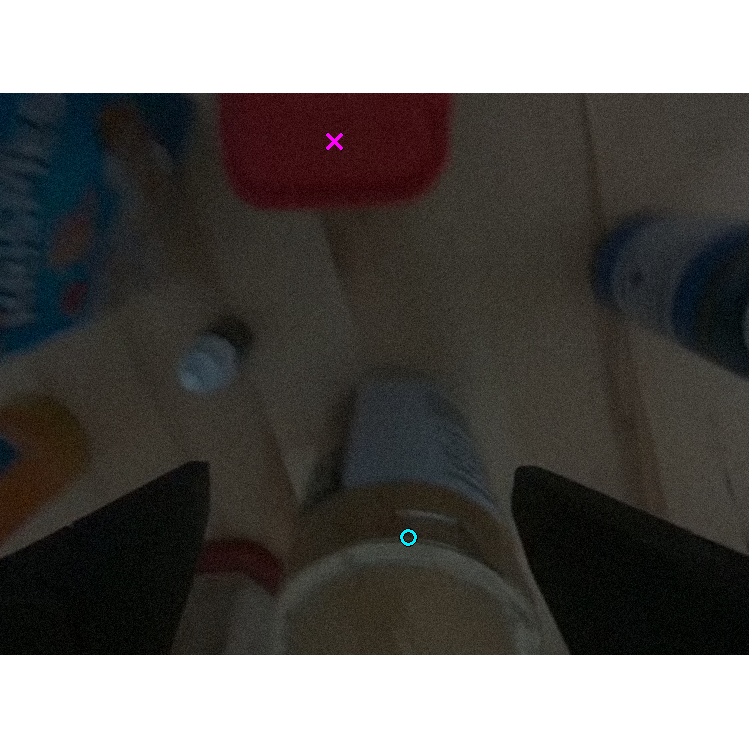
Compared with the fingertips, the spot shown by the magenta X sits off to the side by 0.008 meters to the left.
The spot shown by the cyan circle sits 0.013 meters from the gripper's fingertips.
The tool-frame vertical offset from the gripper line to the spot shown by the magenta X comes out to 0.065 meters up.
